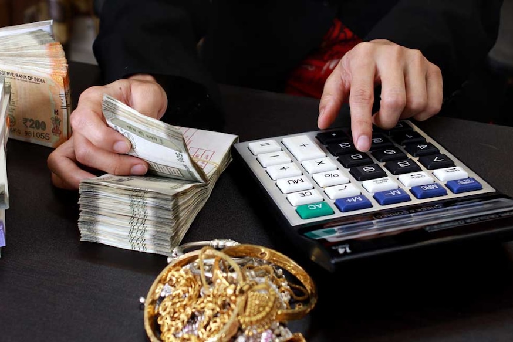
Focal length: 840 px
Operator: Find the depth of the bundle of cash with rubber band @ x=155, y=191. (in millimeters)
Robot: Looks like 417mm.
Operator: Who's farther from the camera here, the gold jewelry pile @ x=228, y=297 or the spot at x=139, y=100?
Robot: It's the spot at x=139, y=100.
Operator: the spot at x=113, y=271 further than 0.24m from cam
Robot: yes
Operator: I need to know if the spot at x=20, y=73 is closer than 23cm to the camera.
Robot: no
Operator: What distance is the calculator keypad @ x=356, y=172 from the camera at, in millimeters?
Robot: Roughly 466mm.
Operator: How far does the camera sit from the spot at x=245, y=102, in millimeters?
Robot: I'd say 610mm.
